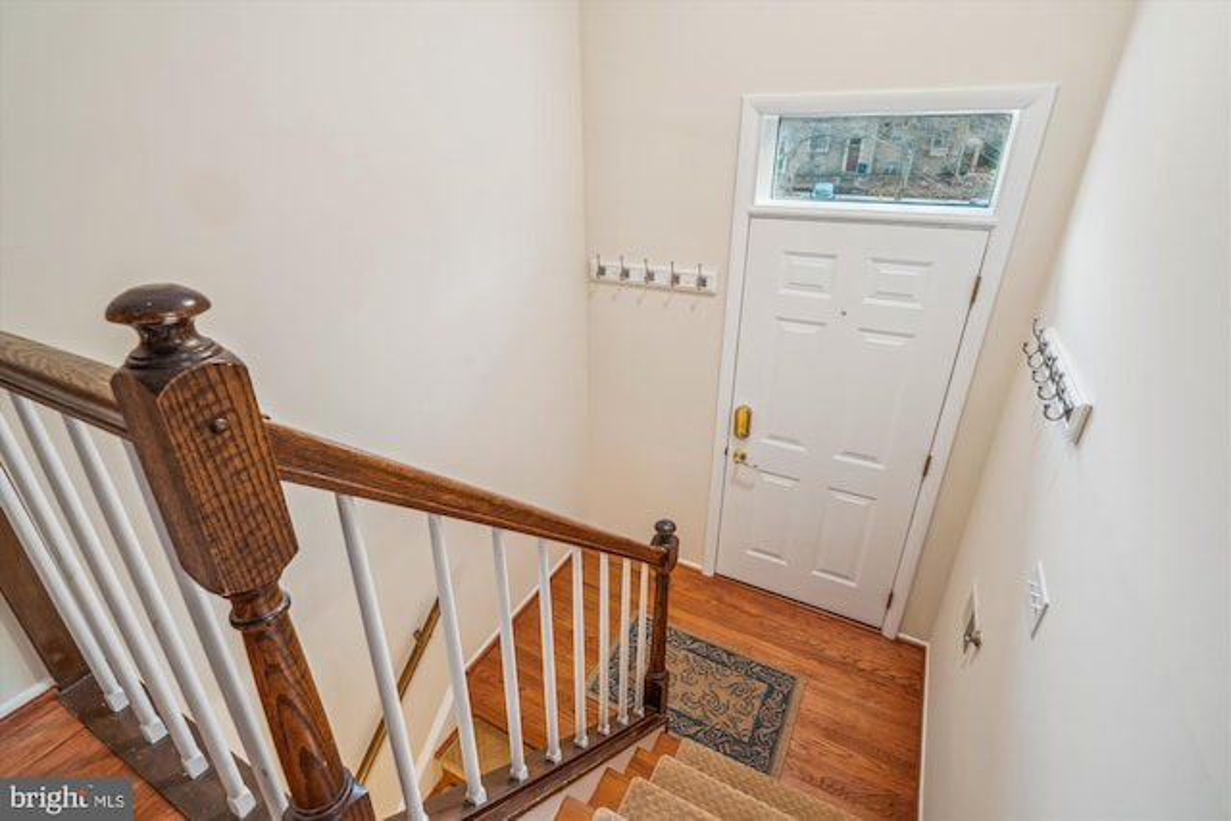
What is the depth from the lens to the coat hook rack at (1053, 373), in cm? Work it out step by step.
Edge pixels: (1030, 329), (1080, 439)
Actual span across the line of sight ≈ 34.1 cm
Span in pixels = sqrt((1080 - 1030)^2 + (439 - 329)^2) = 121 px
Focal length ≈ 550 px
Distance from the camera = focal length * actual span / span in pixels = 550 * 34.1 / 121 = 155.0 cm
